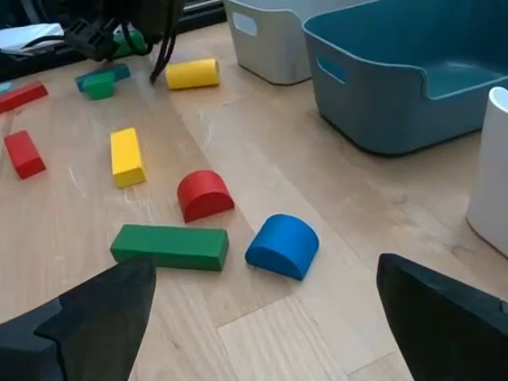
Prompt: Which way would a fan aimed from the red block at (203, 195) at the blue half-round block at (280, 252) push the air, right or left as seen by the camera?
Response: right

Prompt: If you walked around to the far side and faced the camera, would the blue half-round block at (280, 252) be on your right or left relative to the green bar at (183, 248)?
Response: left

